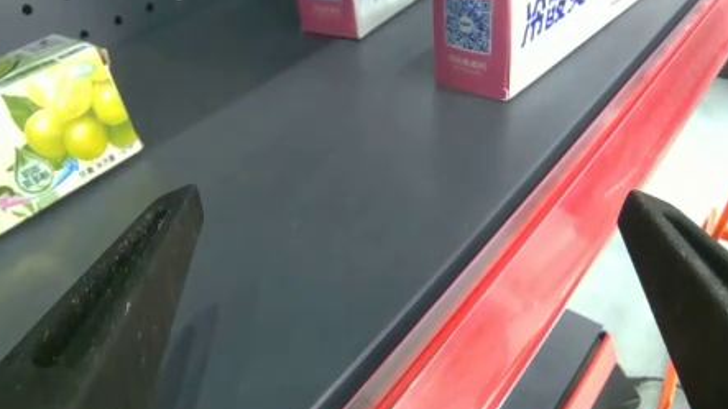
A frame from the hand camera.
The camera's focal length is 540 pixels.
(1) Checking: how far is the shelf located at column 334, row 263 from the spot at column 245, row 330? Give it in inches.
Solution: 1.5 in
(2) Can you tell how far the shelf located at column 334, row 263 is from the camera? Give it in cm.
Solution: 18.3 cm
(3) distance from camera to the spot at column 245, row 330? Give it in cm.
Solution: 16.6 cm
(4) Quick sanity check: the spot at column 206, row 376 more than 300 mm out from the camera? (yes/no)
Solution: no
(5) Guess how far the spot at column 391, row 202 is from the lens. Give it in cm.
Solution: 20.3 cm
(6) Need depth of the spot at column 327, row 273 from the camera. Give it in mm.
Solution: 180 mm
